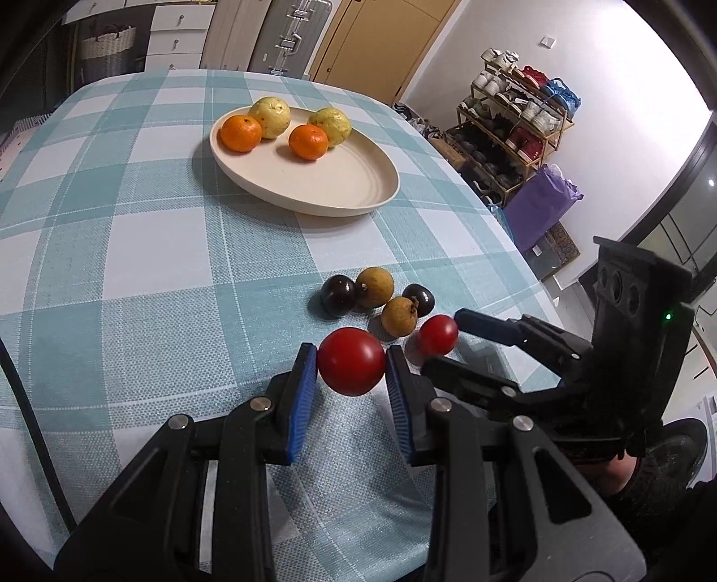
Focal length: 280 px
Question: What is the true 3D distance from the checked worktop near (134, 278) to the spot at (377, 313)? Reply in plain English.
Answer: The distance of the checked worktop near (134, 278) from the spot at (377, 313) is about 0.167 m.

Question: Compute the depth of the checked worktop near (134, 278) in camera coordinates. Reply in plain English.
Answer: From where the picture was taken, the checked worktop near (134, 278) is about 0.132 m away.

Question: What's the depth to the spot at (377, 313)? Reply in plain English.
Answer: The depth of the spot at (377, 313) is 0.195 m.

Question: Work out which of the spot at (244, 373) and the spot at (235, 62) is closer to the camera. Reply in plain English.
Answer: Between the spot at (244, 373) and the spot at (235, 62), the one closer to the camera is the spot at (244, 373).

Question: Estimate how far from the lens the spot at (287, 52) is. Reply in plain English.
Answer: Along the camera's viewing axis, the spot at (287, 52) is 1.149 m out.

